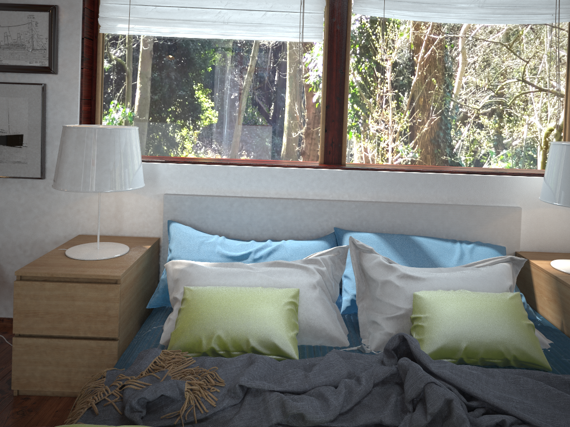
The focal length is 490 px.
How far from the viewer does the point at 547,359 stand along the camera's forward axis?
77.4 inches

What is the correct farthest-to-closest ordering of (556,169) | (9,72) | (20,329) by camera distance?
(9,72)
(556,169)
(20,329)

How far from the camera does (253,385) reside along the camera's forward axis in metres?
1.46

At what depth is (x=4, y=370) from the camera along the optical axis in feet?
7.67

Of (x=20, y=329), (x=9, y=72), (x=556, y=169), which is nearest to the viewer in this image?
(x=20, y=329)

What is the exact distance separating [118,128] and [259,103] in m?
0.83

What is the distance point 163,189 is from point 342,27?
131 centimetres

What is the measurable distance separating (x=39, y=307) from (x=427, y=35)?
228 centimetres

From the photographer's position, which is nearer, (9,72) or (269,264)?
(269,264)

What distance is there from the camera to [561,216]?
2623 millimetres

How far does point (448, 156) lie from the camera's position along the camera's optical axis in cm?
270

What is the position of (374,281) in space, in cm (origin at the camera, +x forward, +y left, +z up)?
(213, -37, -28)

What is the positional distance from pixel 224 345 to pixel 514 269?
1.37 meters

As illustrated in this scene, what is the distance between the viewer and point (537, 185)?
2.59 m

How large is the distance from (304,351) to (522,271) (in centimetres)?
130

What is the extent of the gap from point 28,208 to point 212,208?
0.99 meters

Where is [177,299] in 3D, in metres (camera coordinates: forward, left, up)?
(2.11, 0.45, -0.35)

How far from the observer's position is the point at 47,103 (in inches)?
99.3

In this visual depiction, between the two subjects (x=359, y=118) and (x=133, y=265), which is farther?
(x=359, y=118)

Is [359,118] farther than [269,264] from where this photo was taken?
Yes

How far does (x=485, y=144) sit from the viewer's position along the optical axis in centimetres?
269

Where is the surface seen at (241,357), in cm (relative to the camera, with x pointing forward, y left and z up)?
(165, 14, -45)

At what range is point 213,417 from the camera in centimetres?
145
